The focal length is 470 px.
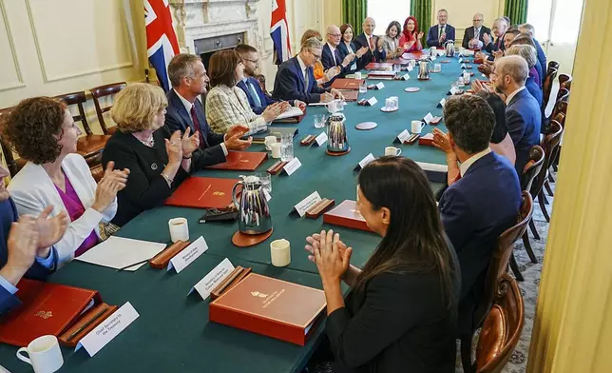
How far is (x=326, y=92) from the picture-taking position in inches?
174

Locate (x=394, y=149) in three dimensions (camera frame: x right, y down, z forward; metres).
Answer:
(0.48, -0.20, 2.55)

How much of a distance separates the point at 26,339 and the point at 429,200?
3.67 feet

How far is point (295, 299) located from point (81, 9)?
416 centimetres

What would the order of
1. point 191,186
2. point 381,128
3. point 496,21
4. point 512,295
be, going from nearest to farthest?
point 512,295 < point 191,186 < point 381,128 < point 496,21

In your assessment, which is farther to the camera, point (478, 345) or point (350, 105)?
point (350, 105)

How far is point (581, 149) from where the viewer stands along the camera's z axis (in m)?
0.78

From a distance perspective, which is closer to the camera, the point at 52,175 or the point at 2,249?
the point at 2,249

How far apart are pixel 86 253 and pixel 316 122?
198 cm

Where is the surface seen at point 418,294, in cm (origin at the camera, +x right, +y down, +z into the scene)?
(27, 26, 112)

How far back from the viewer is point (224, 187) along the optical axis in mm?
2229

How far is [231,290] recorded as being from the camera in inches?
54.1

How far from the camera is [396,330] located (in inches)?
44.4

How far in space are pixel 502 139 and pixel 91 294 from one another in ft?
6.57

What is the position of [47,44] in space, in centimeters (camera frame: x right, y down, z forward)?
(-226, -124, 407)

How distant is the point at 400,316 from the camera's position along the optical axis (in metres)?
1.12

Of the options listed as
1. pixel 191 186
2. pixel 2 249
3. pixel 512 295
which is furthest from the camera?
pixel 191 186

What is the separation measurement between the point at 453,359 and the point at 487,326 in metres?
0.16

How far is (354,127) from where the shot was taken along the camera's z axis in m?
3.26

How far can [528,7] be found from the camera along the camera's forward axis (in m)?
8.20

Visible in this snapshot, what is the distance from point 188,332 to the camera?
4.15 feet

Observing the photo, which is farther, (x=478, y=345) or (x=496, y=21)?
(x=496, y=21)

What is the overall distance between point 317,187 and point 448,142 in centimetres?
66
